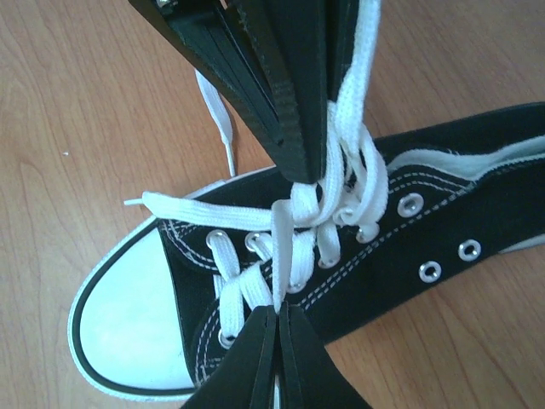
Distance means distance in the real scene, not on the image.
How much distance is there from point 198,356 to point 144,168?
0.371 ft

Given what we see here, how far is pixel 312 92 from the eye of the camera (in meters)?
0.082

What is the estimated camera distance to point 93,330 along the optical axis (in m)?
0.135

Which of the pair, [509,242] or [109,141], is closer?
[509,242]

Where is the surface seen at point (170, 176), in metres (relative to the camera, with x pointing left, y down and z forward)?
(0.058, -0.015, 0.190)

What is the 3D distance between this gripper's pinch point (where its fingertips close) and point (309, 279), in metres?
0.039

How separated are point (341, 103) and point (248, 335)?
59 millimetres

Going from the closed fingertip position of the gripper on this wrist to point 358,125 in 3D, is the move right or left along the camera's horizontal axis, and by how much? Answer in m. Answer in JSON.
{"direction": "right", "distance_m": 0.021}

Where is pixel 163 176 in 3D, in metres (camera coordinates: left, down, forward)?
(0.063, -0.016, 0.191)

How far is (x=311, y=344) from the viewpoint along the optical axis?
0.065m

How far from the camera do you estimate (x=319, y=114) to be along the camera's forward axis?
8.7 cm

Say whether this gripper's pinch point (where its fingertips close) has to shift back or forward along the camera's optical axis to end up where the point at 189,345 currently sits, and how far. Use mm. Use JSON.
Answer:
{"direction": "forward", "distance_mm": 33}

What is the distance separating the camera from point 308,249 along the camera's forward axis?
121 millimetres

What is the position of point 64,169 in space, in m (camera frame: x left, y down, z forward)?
(0.125, -0.021, 0.199)

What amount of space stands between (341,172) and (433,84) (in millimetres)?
128

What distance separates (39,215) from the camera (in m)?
0.193

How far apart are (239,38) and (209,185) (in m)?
0.080

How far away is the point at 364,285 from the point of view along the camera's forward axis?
0.443 ft

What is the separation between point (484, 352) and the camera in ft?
0.504

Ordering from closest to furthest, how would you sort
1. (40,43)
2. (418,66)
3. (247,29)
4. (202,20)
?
1. (247,29)
2. (202,20)
3. (418,66)
4. (40,43)

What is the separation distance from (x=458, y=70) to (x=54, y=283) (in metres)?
0.256

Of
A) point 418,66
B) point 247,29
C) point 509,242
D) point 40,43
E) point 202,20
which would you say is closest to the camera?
point 247,29

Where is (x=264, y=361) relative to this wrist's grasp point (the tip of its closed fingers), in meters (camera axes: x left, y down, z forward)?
(0.003, -0.003, -0.031)

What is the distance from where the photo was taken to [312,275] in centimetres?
13.1

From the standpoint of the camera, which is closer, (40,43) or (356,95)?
(356,95)

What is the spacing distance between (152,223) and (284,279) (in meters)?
0.082

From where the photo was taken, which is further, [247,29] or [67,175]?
[67,175]
